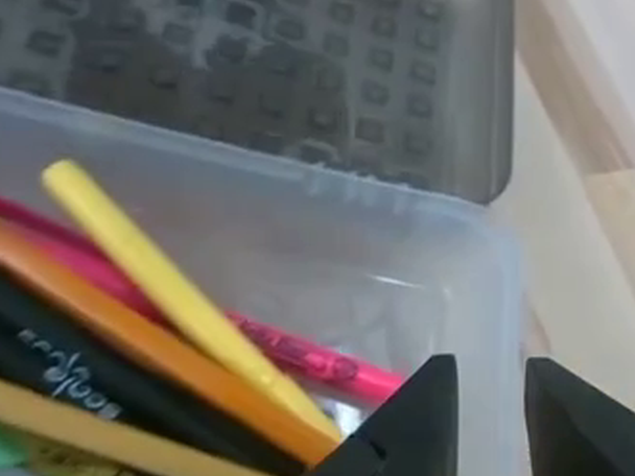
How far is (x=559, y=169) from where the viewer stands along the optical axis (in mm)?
230

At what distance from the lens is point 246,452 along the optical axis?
150mm

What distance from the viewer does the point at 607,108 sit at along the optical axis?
0.829 ft

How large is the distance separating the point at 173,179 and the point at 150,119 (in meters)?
0.022

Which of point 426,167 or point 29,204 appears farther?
point 426,167

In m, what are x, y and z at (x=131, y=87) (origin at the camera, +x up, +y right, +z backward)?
(0.048, -0.058, -0.215)

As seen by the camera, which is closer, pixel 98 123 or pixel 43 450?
pixel 43 450

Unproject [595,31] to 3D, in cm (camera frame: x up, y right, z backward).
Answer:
(9.6, 12.8, -27.4)

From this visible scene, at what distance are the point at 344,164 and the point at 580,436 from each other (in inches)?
5.83

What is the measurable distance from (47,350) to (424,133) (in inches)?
5.36

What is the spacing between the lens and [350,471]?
6.4cm

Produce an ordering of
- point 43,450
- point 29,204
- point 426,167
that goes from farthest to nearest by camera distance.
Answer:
point 426,167, point 29,204, point 43,450

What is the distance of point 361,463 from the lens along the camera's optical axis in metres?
0.066

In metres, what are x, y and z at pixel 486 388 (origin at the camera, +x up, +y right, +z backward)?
(-0.047, 0.052, -0.186)

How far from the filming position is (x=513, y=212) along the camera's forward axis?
0.215 meters

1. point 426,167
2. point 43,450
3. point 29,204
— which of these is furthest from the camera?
point 426,167

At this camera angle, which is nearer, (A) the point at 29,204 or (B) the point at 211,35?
(A) the point at 29,204

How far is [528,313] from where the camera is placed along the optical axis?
200 mm

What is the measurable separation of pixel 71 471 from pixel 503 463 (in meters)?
0.114

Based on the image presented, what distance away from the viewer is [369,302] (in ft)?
0.639

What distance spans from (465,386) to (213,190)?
0.324ft

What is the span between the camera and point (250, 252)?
19.9 centimetres

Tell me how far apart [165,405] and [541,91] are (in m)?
0.189
